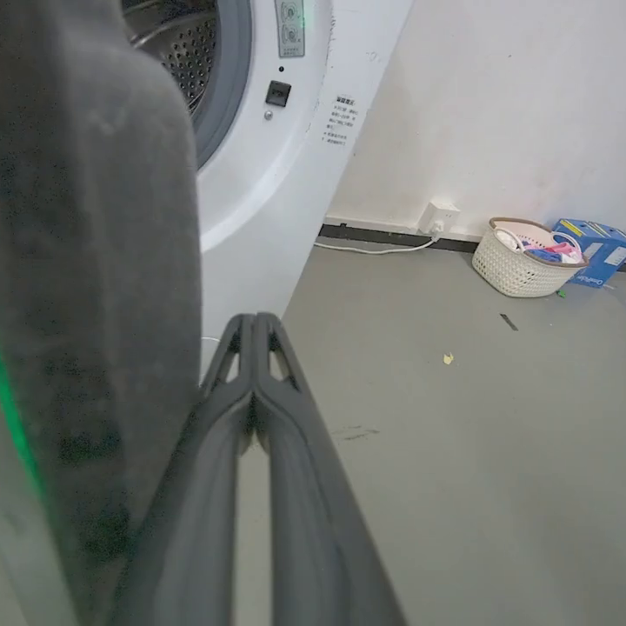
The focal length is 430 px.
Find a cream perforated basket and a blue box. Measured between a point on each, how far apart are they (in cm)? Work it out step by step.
Cream perforated basket: pixel (525, 276), depth ≈ 121.8 cm
Blue box: pixel (606, 244), depth ≈ 133.6 cm
Difference across the image ≈ 36.5 cm
Depth difference = 133.6 - 121.8 = 11.8 cm
Distance = sqrt(difference across the image^2 + depth difference^2) = sqrt(36.5^2 + 11.8^2) = 38.4 cm
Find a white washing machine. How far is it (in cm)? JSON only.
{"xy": [274, 62], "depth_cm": 40.6}
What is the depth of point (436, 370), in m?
0.93
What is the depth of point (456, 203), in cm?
126.4
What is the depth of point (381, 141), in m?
1.07
